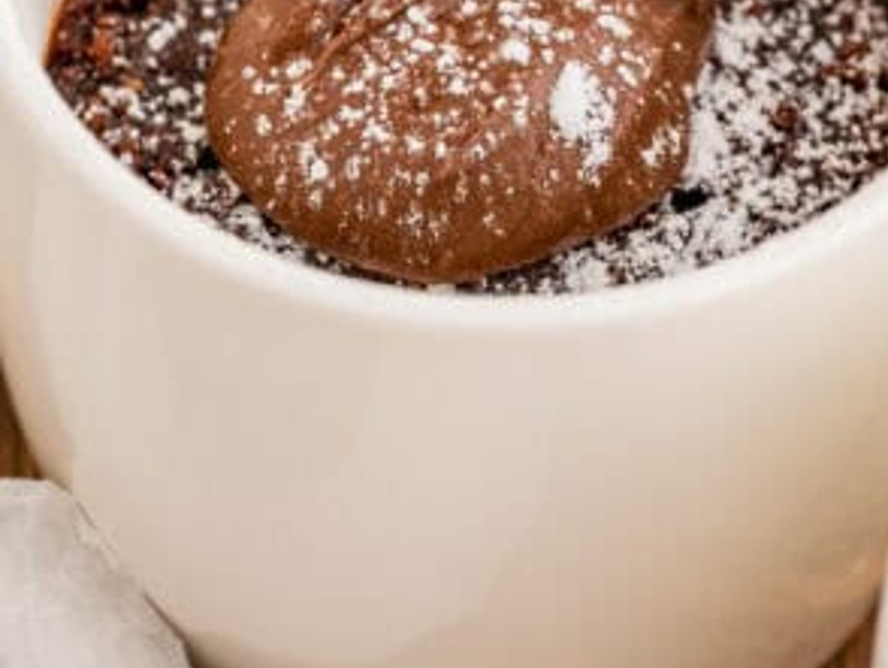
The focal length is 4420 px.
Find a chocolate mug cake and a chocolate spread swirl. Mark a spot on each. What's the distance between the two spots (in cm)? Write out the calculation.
Chocolate mug cake: at (478, 46), depth ≈ 36.9 cm
Chocolate spread swirl: at (466, 86), depth ≈ 36.7 cm
Difference in the image plane ≈ 0.3 cm
Depth difference = 36.9 − 36.7 = 0.2 cm
Total distance = √(difference in the image plane² + depth difference²) = √(0.3² + 0.2²) = 0.4 cm
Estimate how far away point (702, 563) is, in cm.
35.4
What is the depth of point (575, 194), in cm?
36.4
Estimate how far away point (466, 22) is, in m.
0.371
